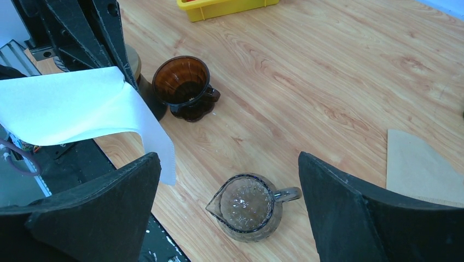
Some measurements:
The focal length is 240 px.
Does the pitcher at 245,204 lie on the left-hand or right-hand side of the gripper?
Right.
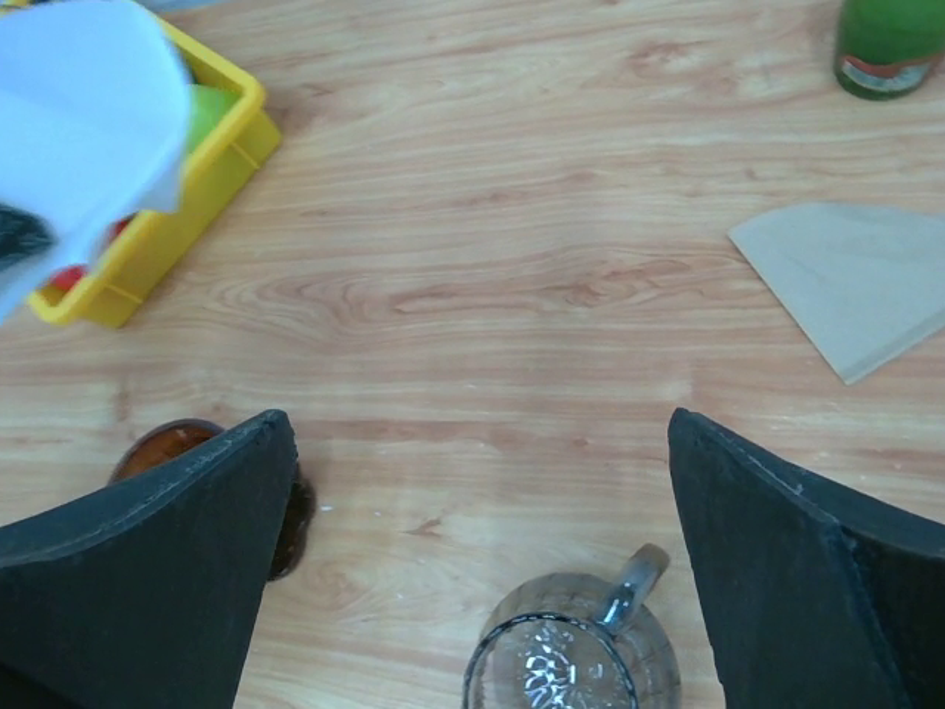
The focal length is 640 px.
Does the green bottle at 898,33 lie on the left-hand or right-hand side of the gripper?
Right.
